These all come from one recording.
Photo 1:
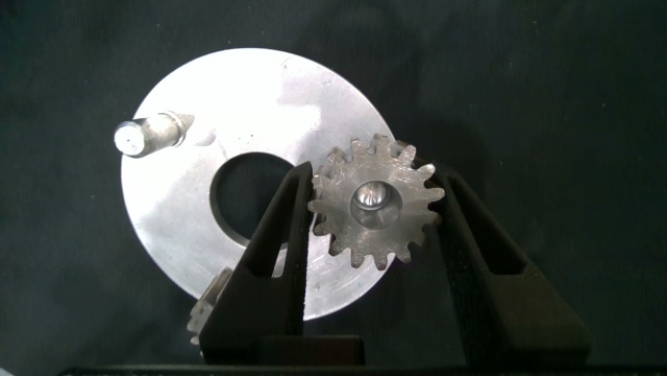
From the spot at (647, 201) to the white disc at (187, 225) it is 21.7 centimeters.
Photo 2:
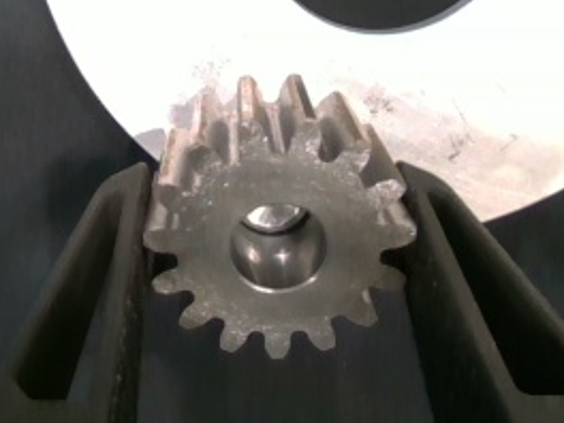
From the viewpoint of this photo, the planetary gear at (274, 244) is 11.7 centimeters away.
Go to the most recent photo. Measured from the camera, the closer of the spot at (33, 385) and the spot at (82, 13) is the spot at (33, 385).
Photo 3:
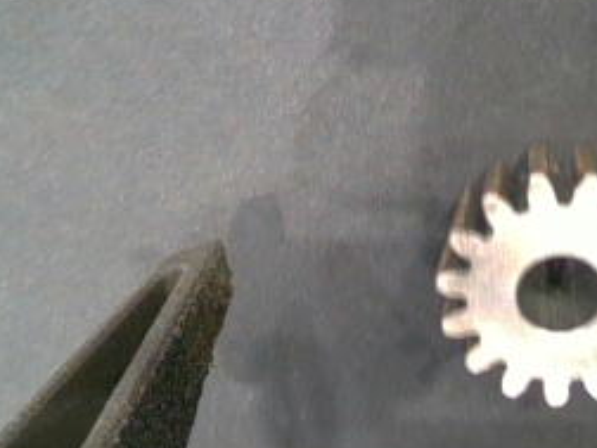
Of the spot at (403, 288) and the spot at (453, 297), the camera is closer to the spot at (453, 297).
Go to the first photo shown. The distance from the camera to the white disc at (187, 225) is 17.0 centimeters.
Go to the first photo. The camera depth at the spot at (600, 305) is 17.1 centimeters.
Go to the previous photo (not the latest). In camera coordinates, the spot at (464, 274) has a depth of 10.3 centimeters.
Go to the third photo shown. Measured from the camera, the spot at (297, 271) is 16.3 centimeters away.
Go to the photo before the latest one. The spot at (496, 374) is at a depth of 8.1 centimeters.
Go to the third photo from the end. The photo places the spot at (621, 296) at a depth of 16.8 centimeters.
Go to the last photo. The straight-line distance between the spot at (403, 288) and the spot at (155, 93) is 6.1 centimeters.
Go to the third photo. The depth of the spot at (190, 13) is 15.2 centimeters.
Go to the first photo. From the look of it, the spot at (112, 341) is 20.8 centimeters from the camera.
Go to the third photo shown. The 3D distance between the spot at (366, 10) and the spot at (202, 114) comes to 3.8 centimeters.
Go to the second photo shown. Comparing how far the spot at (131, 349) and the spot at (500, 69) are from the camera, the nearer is the spot at (131, 349).
